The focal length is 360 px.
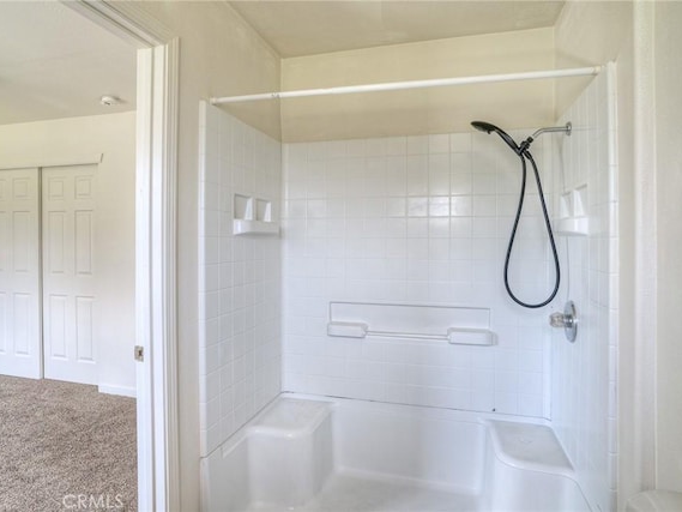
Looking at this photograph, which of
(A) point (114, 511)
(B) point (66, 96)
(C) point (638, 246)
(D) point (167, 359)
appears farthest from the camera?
(B) point (66, 96)

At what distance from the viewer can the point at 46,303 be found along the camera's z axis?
3.36m

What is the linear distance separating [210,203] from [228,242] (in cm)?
23

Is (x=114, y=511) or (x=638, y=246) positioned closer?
(x=638, y=246)

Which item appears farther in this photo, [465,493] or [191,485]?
[465,493]

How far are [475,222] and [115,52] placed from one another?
7.56ft

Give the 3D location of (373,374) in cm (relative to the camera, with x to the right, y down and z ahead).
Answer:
(19, 72, 220)

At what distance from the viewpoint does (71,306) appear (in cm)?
329

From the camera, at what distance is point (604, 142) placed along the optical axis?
1.28 m

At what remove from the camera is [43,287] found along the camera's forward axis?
3361 mm

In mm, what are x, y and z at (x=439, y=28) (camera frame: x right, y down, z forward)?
(526, -1222, 1961)

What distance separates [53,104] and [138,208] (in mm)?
2440

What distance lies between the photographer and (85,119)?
313 centimetres

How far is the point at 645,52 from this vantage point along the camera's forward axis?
3.51 ft

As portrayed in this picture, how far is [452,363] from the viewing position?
6.86 feet

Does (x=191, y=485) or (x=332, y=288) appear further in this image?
(x=332, y=288)

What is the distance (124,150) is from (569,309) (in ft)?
11.1

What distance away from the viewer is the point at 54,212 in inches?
130

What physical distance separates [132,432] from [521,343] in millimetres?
2579

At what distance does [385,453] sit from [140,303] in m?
1.60

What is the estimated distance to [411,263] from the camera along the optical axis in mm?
2148

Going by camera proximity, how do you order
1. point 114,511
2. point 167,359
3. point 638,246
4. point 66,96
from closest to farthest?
1. point 638,246
2. point 167,359
3. point 114,511
4. point 66,96

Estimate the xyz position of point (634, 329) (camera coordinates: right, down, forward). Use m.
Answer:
(0.87, 0.22, 1.10)
